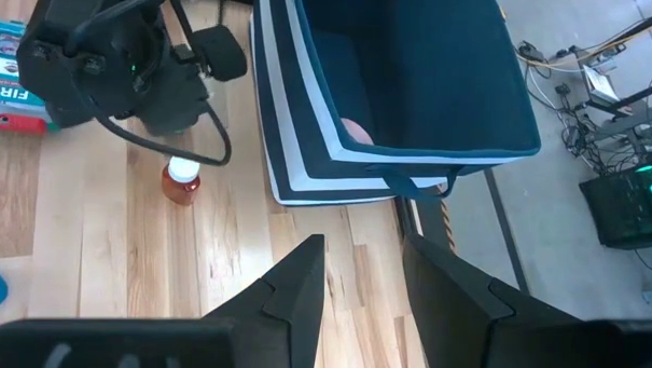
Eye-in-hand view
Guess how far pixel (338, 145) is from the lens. 28.7 centimetres.
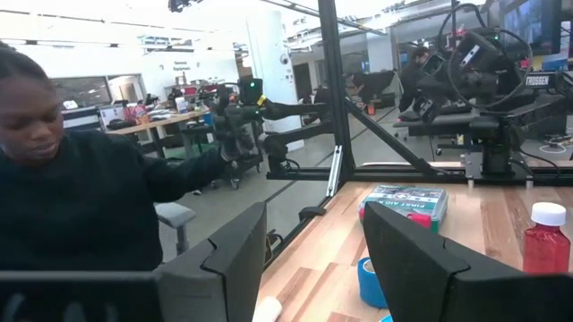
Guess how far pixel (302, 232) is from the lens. 60.8 centimetres.
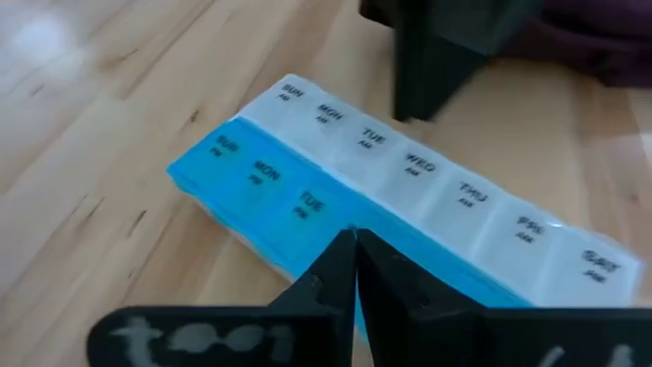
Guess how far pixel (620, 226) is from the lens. 17.7 centimetres.
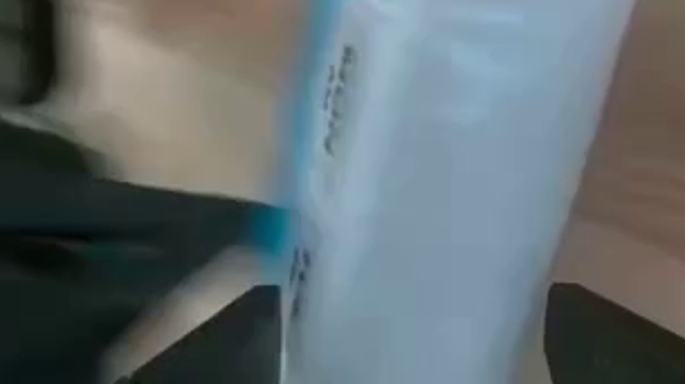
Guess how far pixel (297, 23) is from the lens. 21.0 centimetres.
